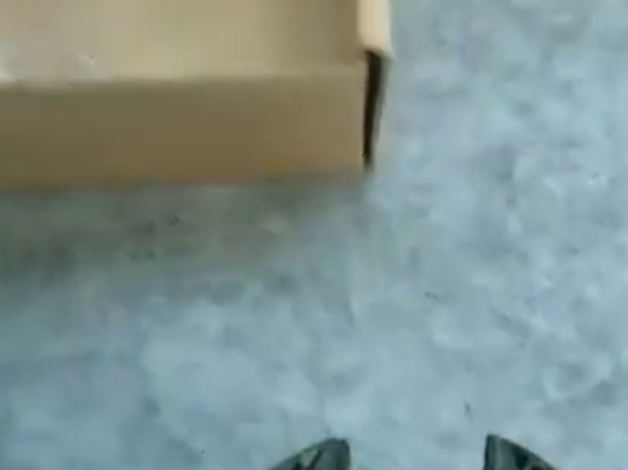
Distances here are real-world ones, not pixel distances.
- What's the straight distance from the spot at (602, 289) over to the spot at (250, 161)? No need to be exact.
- 8 centimetres
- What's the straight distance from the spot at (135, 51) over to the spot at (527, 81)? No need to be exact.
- 10 centimetres
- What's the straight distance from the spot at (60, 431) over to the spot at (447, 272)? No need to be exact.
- 8 centimetres
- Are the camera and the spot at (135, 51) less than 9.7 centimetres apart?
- no
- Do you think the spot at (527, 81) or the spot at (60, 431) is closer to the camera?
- the spot at (60, 431)
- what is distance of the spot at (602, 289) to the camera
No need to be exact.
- 18 centimetres
